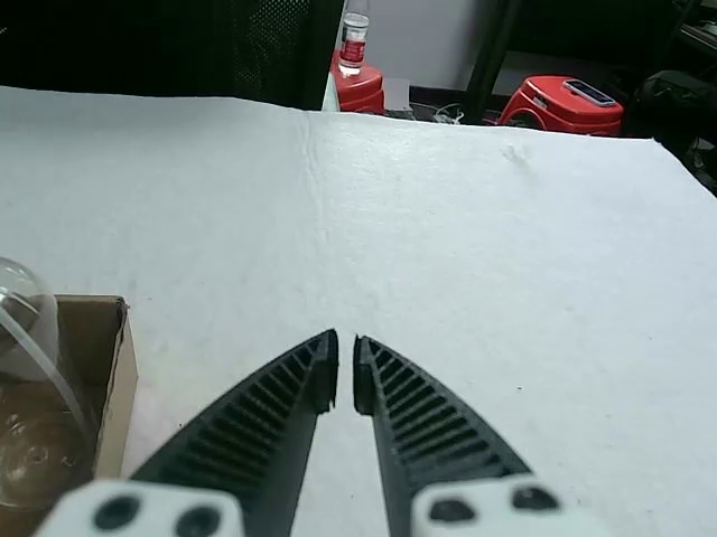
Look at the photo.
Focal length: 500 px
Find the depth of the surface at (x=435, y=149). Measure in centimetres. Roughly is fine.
43 cm.
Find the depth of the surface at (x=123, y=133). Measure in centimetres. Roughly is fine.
36 cm.
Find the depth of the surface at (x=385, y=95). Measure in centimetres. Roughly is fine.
192 cm.
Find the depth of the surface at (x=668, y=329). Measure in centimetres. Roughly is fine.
31 cm.
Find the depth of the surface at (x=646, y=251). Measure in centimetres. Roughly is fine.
37 cm.
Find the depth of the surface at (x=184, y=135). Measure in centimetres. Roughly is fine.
38 cm.
